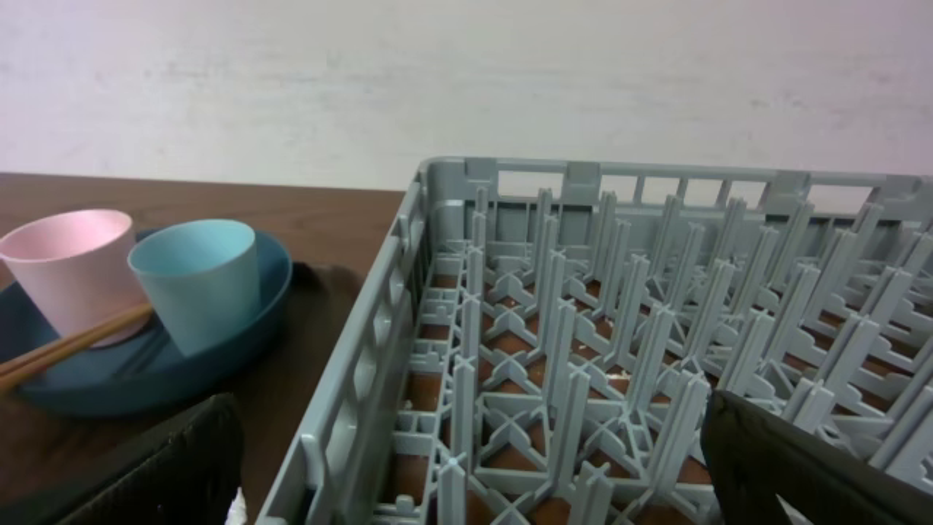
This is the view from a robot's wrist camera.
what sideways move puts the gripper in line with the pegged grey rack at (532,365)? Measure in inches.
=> 1.9 inches to the right
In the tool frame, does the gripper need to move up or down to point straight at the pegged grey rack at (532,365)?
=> down
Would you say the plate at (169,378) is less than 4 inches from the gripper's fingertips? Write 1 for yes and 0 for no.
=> 0
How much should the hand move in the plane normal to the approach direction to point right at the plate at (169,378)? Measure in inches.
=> 6.9 inches to the left, 4.3 inches down
